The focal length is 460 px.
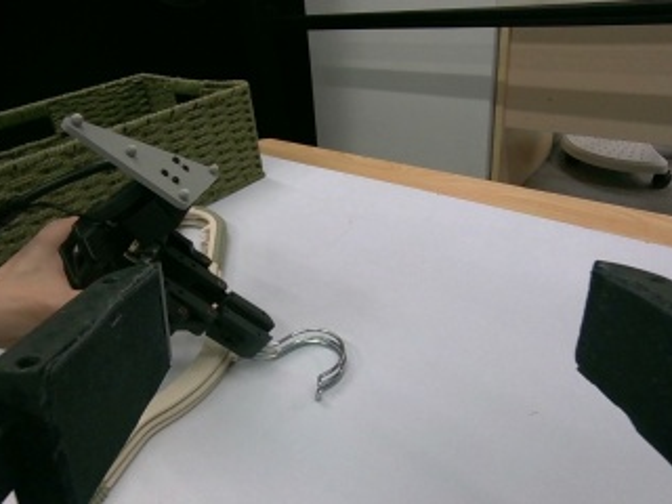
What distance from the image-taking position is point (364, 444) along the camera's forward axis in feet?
0.85

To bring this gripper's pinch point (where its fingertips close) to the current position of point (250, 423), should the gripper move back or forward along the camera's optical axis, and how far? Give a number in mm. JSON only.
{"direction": "forward", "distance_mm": 168}

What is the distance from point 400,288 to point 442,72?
4.325 feet

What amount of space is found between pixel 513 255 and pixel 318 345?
189 mm

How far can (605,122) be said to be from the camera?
1313 mm

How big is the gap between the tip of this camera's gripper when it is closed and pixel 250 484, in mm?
187

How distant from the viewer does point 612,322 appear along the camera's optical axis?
0.09 meters

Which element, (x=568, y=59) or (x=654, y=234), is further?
(x=568, y=59)

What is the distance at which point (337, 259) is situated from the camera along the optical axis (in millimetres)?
423

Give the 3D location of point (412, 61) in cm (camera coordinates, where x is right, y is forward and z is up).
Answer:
(25.7, 153.0, 63.8)

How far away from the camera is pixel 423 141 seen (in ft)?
5.44

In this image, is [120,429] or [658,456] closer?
[120,429]

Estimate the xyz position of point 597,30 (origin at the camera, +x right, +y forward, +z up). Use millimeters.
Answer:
(703, 1224, 596)

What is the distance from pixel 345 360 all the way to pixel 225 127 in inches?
13.46

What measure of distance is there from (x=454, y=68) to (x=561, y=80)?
1.060ft

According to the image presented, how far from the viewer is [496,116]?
1.49 m

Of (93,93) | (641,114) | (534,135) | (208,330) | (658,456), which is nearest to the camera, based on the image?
(658,456)

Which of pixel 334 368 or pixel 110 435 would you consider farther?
pixel 334 368

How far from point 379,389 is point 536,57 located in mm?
1369

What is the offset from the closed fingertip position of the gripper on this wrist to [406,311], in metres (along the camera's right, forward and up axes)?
(0.046, 0.238, -0.039)

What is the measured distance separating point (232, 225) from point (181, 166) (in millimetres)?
234

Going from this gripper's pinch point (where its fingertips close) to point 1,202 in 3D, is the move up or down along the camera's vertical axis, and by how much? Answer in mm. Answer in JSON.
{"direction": "up", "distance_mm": 49}

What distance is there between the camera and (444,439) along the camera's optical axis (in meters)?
0.26

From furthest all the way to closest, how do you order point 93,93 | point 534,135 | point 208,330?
1. point 534,135
2. point 93,93
3. point 208,330

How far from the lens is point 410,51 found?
151.7 cm

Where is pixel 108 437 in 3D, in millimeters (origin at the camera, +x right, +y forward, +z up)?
(-35, 70, -29)

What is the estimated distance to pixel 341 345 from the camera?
1.060 ft
